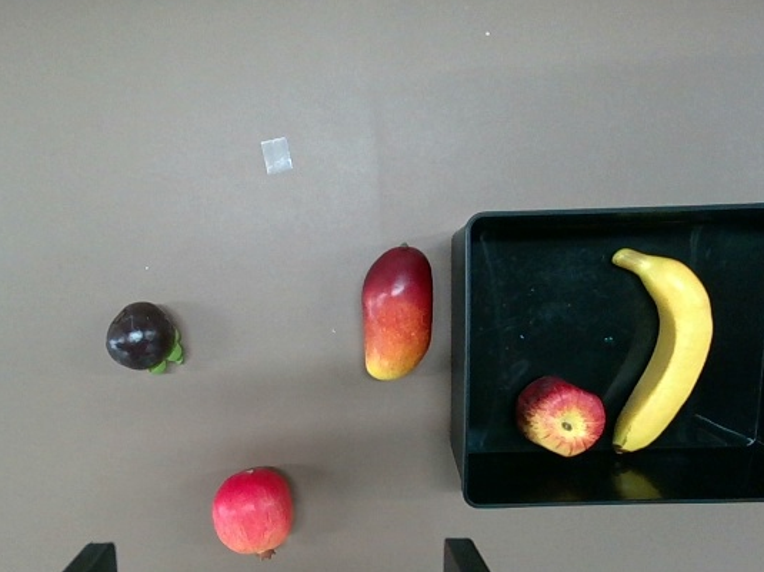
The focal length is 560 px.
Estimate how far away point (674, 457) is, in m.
0.53
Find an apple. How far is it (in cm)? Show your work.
Position in the image: (560, 417)
Endpoints: (545, 447), (573, 386)
Size in pixels = sqrt((573 - 545)^2 + (447 - 386)^2) = 67 px
True size ≈ 5.9 cm
Depth = focal length * true size / size in pixels = 560 * 5.9 / 67 = 49.3 cm
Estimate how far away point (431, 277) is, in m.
0.53
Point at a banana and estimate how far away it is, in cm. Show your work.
Position in the image: (664, 387)
Endpoints: (662, 257), (662, 430)
Size in pixels = 430 - 257 = 173 px
True size ≈ 15.8 cm
Depth = focal length * true size / size in pixels = 560 * 15.8 / 173 = 51.1 cm
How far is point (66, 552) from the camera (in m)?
0.59
